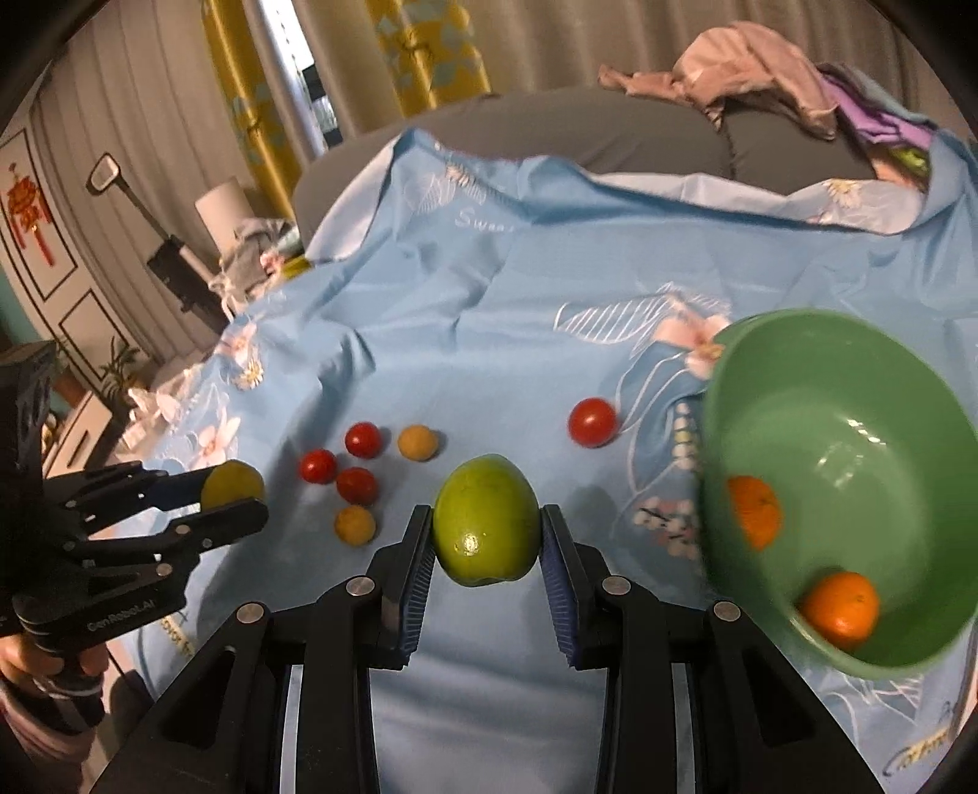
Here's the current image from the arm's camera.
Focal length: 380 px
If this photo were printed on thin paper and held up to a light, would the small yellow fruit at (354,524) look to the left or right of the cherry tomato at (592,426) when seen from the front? Left.
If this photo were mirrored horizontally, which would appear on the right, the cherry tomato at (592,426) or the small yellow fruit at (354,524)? The small yellow fruit.
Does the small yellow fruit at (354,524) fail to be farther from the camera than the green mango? No.
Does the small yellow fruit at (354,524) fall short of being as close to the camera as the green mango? Yes.
